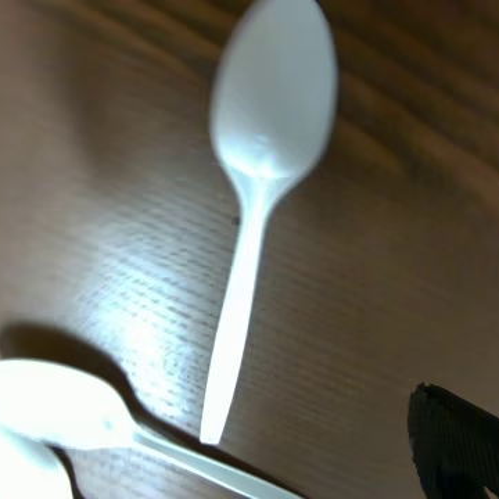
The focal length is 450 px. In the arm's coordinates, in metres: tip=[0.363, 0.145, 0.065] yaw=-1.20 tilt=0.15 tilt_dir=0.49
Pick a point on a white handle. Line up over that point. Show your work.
White handle: pixel (229, 348)
Going straight down, the gripper lands at: (191, 278)
Gap right in the picture: about 0.015 m
Gap up in the picture: about -0.030 m
Picture right, in the arm's axes = (cos(yaw), sin(yaw)) = (cos(-1.20), sin(-1.20)) = (0.362, -0.932)
Picture up, in the arm's axes = (-sin(yaw), cos(yaw)) = (0.932, 0.362)
Move = gap right * picture right + gap up * picture up = 0.015 * (0.362, -0.932) + (-0.030) * (0.932, 0.362) = (-0.023, -0.025) m
Target = tip + move = (0.363, 0.145) + (-0.023, -0.025) = (0.340, 0.120) m
Length of the move = sqrt((-0.023)^2 + (-0.025)^2) = 0.034 m
Lined up already (within 0.02 m)? 0.034 >= 0.02, so no
